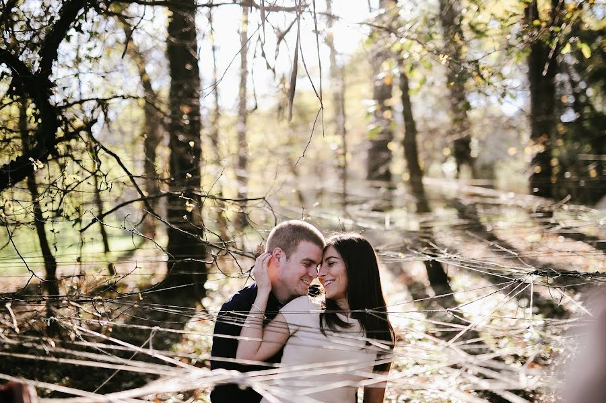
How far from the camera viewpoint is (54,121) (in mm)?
3020

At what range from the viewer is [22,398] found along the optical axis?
1.27 m

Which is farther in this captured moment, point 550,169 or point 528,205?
point 550,169

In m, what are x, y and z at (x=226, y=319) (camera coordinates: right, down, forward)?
(-0.35, 0.54, 2.04)

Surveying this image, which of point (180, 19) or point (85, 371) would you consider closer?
point (85, 371)

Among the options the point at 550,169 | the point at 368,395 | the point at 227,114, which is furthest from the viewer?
the point at 227,114

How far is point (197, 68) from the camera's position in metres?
5.78

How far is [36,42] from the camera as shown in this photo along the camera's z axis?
2926mm

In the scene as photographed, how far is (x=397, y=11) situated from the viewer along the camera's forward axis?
4.54 meters

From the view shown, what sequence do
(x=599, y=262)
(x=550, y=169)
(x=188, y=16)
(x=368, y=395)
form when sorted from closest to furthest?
(x=368, y=395) → (x=188, y=16) → (x=599, y=262) → (x=550, y=169)

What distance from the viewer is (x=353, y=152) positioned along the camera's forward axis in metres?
11.2

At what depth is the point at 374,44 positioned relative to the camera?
5270mm

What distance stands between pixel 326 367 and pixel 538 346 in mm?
840

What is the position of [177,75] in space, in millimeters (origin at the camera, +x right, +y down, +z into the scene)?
(-1614, -1618, 5730)

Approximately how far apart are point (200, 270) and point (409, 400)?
116 inches

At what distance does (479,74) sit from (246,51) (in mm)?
1981

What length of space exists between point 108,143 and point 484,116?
8.30m

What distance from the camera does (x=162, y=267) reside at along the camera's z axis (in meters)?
6.02

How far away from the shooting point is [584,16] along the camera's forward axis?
13.2 feet

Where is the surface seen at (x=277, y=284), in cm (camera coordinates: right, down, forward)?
(-13, 42, 224)

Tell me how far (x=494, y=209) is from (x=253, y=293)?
18.4 ft

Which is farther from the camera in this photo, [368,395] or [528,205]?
[528,205]

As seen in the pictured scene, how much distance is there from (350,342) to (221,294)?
13.5 feet
